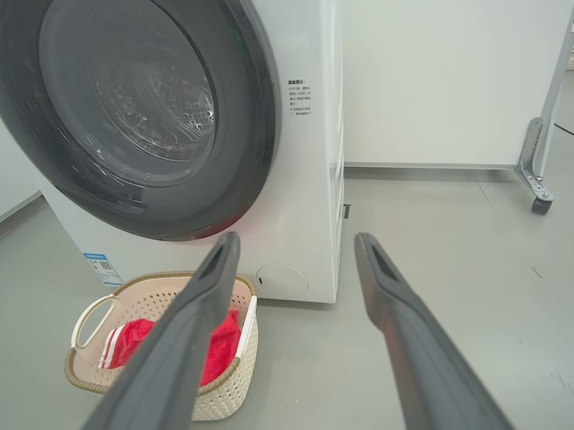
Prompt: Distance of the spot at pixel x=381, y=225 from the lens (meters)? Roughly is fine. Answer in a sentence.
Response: Measured from the camera, the spot at pixel x=381, y=225 is 0.85 m away.

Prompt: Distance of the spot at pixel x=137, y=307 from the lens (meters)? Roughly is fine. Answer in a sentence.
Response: Measured from the camera, the spot at pixel x=137, y=307 is 0.56 m away.

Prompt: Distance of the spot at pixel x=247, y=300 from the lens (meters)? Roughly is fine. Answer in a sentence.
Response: Measured from the camera, the spot at pixel x=247, y=300 is 0.52 m away.

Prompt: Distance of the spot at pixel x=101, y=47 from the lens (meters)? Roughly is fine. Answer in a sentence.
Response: Measured from the camera, the spot at pixel x=101, y=47 is 0.41 m away.

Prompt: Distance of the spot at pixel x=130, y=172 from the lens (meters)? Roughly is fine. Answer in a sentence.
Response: Measured from the camera, the spot at pixel x=130, y=172 is 0.52 m away.

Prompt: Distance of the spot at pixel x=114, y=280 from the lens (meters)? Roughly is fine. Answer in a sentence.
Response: Measured from the camera, the spot at pixel x=114, y=280 is 0.69 m away.

